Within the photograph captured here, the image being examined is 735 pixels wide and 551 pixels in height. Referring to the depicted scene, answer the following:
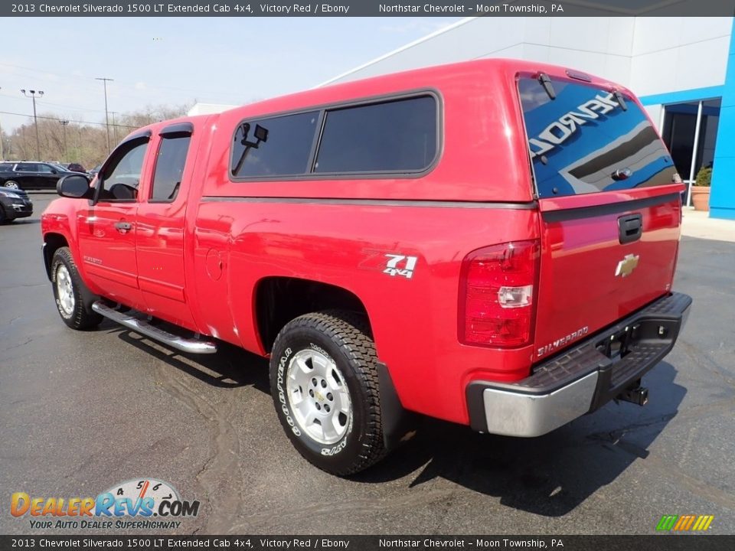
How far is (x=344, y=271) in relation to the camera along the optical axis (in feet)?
8.77

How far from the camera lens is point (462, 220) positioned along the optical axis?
231 cm

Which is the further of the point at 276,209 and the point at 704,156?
the point at 704,156

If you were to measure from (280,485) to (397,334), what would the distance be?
3.78ft

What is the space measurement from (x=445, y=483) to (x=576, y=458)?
0.82 meters

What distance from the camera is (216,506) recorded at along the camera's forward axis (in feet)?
9.19

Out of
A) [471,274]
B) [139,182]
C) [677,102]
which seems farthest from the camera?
[677,102]

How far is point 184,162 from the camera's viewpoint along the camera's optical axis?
156 inches

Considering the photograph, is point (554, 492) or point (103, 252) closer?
point (554, 492)

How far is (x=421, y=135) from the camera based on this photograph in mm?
2611

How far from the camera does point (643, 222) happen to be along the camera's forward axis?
2.95m

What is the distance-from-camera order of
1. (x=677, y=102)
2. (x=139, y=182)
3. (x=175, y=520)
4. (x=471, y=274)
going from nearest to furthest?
(x=471, y=274) → (x=175, y=520) → (x=139, y=182) → (x=677, y=102)

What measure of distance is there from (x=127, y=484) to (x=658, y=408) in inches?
137

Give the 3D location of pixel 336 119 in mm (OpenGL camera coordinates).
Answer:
(-173, 868, -3047)

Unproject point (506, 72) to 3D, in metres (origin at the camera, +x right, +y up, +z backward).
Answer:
(0.61, 0.90, -2.41)

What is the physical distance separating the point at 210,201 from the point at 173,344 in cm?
110

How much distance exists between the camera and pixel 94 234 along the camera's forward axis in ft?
16.1

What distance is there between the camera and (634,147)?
10.4 feet

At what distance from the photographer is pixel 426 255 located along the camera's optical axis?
2342 mm

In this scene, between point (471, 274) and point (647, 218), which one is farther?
point (647, 218)

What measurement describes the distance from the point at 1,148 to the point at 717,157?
83347 mm

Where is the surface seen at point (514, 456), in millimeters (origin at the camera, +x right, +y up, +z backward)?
(869, -1073, -3240)

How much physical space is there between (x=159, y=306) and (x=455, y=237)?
9.32 ft
